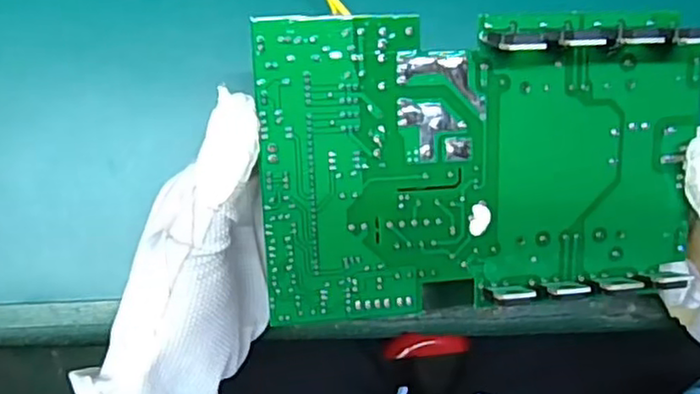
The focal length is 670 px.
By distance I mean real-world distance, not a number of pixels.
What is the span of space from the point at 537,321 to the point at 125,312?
7.93 inches

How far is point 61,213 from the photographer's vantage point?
31.6cm

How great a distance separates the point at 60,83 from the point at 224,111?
11.9 centimetres

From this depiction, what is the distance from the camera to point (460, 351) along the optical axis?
23.51 inches

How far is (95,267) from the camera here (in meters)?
0.316

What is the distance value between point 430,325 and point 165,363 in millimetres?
137

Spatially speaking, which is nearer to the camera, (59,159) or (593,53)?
(593,53)

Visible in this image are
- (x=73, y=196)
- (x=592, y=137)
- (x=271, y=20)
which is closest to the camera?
(x=271, y=20)

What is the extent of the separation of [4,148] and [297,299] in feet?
0.526

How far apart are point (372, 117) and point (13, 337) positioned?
20.1 cm

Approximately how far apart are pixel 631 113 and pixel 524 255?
0.234 feet

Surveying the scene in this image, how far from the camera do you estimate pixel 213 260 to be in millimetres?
252

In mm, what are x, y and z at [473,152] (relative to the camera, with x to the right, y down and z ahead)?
(49, -17, 267)

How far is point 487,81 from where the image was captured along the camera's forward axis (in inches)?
10.35

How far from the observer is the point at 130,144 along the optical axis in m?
0.325

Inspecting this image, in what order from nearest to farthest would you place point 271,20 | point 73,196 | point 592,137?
point 271,20 → point 592,137 → point 73,196

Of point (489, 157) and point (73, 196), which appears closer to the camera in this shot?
point (489, 157)

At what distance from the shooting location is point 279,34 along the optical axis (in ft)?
0.816

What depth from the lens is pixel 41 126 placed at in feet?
1.048

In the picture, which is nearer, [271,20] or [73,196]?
[271,20]

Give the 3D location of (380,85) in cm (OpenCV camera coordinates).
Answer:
(1.2, -4.1, 25.7)

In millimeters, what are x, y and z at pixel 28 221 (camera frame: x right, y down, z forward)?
(-148, 12, 314)

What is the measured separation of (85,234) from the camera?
12.47 inches
